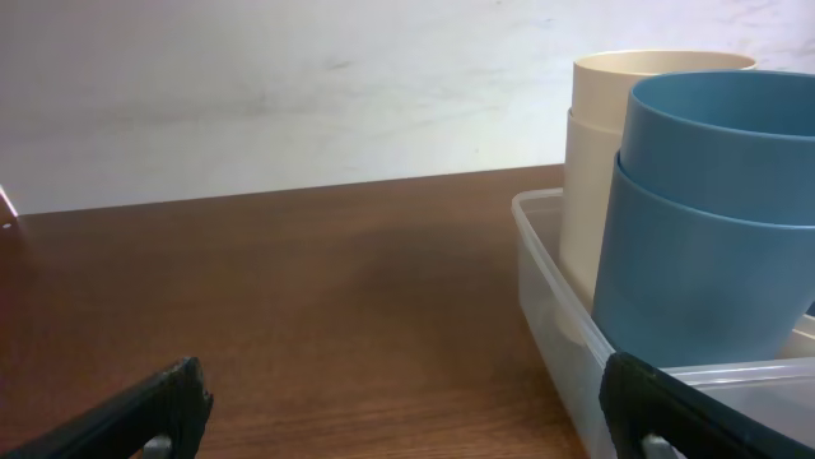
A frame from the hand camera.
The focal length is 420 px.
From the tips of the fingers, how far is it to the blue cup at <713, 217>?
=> about 0.13 metres
